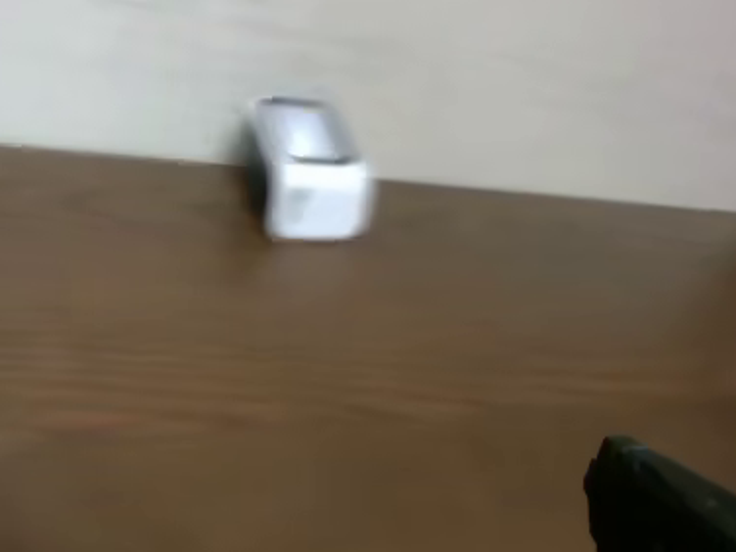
The distance from the camera to point 584,308 is sixty centimetres.
In camera coordinates, point 49,114 has a depth of fifty-four centimetres.
Point 112,370 appears at a camera distance of thirty-four centimetres.
Looking at point 578,83 and point 136,300, the camera sits closer to point 136,300.
The distance from point 304,49 to point 705,198 is sixty-eight centimetres.
The estimated distance from point 136,300 to point 578,83 is sixty centimetres.
Comparing point 304,49 with point 705,198, the nearer to the camera is point 304,49.
